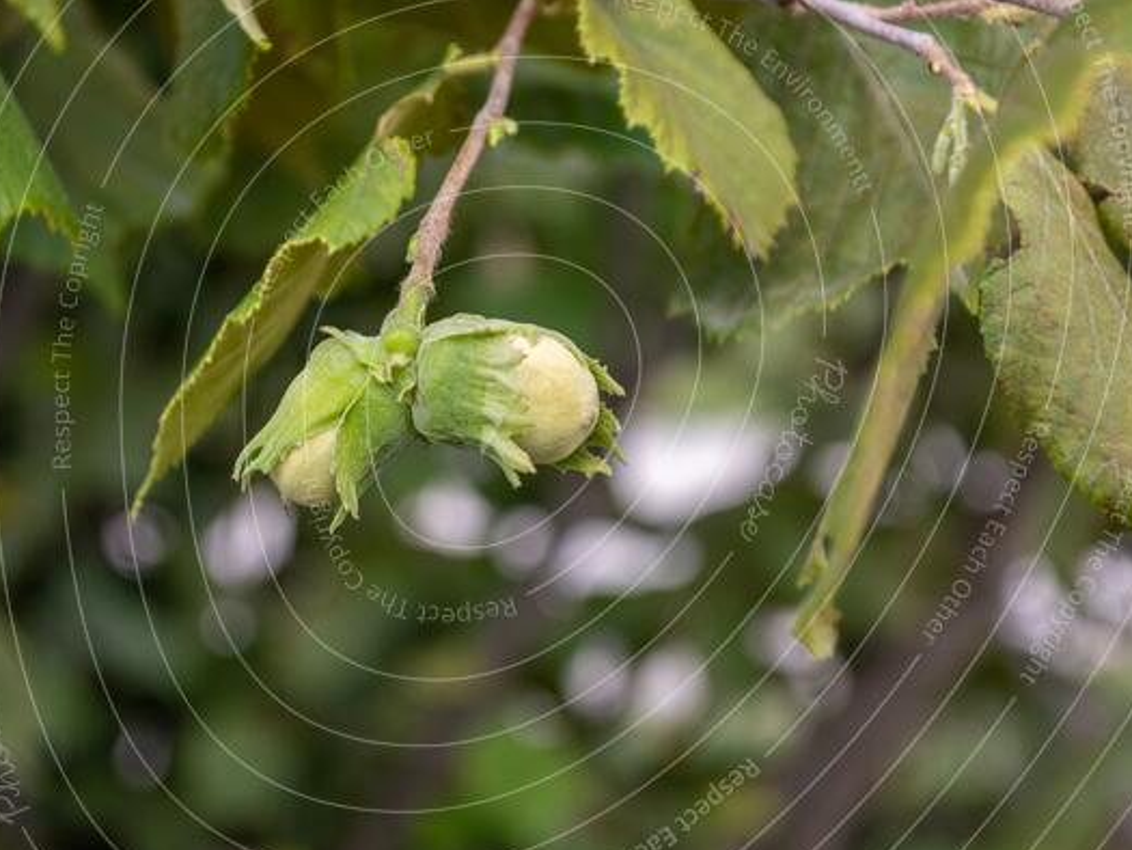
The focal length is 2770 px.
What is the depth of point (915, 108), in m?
0.411
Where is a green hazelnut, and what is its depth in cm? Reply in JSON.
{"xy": [514, 395], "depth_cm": 32.5}
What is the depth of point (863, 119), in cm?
41.6
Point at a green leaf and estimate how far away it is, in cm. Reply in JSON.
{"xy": [951, 253], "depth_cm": 31.0}
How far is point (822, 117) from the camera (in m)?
0.418
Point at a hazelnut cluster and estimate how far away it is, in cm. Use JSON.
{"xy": [434, 404], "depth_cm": 33.0}
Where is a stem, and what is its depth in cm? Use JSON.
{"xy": [468, 149], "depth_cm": 34.7}
